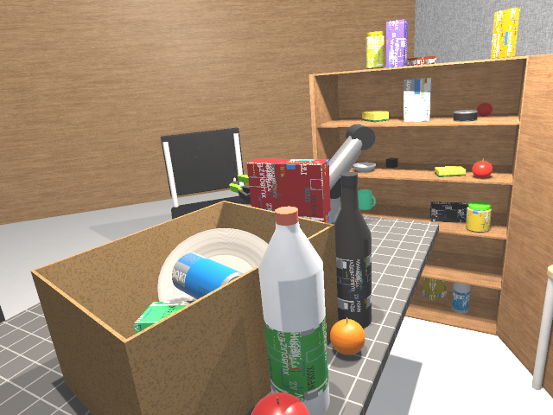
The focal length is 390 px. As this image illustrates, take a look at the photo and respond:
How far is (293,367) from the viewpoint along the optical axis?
0.536 m

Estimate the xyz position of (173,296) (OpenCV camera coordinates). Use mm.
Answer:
(-179, 155, 681)

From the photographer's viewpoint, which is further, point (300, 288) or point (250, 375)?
point (250, 375)

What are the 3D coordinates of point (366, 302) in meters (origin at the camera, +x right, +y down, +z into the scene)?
(0.172, 0.181, 0.749)

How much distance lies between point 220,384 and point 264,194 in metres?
0.478

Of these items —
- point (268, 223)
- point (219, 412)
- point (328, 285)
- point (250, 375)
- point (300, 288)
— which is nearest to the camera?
point (300, 288)

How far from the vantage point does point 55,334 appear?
62.4 centimetres

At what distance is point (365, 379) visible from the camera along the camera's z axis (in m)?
0.638

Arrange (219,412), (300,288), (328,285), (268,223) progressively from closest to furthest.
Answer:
(300,288)
(219,412)
(328,285)
(268,223)

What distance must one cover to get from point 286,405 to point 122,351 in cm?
21.8

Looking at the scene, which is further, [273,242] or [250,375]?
[250,375]

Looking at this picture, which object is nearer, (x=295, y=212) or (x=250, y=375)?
(x=295, y=212)

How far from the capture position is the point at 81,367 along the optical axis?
575 millimetres

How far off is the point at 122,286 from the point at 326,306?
37.9 centimetres

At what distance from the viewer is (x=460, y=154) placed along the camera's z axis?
68.84 inches

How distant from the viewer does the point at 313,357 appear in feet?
1.760

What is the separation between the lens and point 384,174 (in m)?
1.702

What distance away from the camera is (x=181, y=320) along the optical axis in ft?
1.550

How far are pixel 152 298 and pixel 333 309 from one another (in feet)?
1.177

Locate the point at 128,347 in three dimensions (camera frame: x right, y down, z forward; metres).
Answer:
(-0.160, 0.151, 0.424)

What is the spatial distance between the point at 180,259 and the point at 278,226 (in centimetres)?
22.2

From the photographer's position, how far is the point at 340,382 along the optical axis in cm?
63.5

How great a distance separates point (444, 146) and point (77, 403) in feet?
5.489
